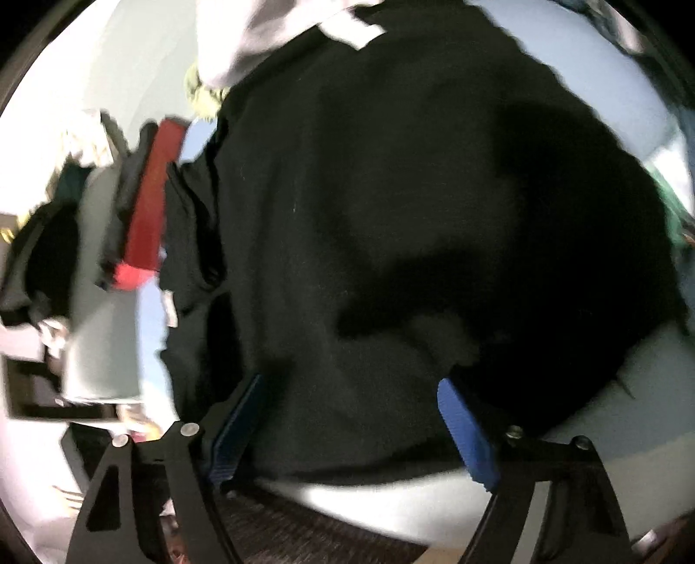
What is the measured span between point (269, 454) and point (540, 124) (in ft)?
1.03

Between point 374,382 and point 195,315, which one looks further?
point 195,315

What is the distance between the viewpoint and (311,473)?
0.18 metres

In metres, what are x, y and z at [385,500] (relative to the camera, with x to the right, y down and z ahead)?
(0.027, 0.142, 0.146)

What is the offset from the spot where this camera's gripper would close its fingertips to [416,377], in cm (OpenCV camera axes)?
(3.6, 0.8, 0.8)

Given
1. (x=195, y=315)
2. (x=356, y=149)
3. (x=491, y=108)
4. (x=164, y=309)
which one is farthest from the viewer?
(x=164, y=309)

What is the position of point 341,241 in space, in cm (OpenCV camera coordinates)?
(-0.4, -3.3, 16.1)

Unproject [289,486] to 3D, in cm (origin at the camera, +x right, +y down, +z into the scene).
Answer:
(-5.5, 17.9, 20.1)

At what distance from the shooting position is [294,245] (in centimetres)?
18.5

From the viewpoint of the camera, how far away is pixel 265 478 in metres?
0.22

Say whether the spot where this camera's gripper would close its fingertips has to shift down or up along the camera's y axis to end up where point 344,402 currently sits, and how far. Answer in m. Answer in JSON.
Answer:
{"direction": "down", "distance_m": 0.032}

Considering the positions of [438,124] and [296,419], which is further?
[296,419]

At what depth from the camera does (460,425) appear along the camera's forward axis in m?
0.08

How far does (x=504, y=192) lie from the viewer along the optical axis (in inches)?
4.22

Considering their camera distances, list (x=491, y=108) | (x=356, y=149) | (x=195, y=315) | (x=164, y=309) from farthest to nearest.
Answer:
1. (x=164, y=309)
2. (x=195, y=315)
3. (x=356, y=149)
4. (x=491, y=108)

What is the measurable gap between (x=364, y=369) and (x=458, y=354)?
0.186 feet

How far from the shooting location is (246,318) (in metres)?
0.23

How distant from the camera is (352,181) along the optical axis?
15.8cm

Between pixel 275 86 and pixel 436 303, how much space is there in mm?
267

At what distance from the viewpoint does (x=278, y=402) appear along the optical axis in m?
0.20

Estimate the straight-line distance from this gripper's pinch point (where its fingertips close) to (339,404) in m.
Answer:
0.05

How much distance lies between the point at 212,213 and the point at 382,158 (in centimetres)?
21.9

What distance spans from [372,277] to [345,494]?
0.539 feet

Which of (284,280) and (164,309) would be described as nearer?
(284,280)

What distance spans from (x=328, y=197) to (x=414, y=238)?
0.07 meters

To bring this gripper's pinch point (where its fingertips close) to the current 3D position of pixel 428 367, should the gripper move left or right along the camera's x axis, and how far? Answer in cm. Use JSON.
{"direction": "right", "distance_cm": 4.2}

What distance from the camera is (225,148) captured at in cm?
26.2
